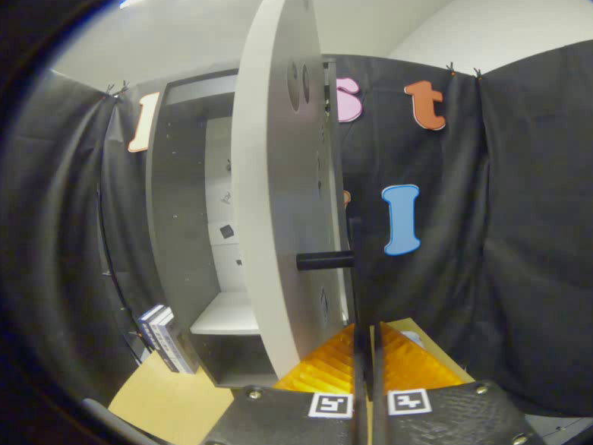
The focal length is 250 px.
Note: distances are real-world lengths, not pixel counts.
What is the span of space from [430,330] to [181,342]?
101.7cm

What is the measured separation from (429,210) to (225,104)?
795mm

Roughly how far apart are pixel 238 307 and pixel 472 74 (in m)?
1.45

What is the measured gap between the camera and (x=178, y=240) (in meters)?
0.52

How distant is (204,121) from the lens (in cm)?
67.4

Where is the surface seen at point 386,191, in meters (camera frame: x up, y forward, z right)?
(0.127, 0.828, 0.310)

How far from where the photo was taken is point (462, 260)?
848mm

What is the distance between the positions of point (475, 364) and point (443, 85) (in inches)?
61.22

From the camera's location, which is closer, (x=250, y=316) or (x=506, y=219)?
(x=250, y=316)

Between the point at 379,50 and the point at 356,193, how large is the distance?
1.84 meters

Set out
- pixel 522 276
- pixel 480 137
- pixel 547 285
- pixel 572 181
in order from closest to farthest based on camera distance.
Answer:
1. pixel 572 181
2. pixel 547 285
3. pixel 522 276
4. pixel 480 137

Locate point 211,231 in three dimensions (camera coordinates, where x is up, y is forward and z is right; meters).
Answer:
(-0.030, 0.716, -0.257)

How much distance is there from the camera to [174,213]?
513 millimetres

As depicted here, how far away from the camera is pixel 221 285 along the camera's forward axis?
720 millimetres

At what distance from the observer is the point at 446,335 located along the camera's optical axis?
897 millimetres

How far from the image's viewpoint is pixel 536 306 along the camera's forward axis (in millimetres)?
543

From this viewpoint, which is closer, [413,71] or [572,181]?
[572,181]

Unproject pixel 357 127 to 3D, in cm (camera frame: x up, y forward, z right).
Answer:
(38.8, 80.1, 19.4)

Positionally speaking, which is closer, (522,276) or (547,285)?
(547,285)

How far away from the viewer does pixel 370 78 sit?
0.77 m

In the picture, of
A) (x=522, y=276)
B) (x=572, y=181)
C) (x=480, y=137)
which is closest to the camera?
(x=572, y=181)

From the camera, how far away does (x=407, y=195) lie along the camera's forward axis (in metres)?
0.83

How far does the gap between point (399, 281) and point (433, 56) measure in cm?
151.7
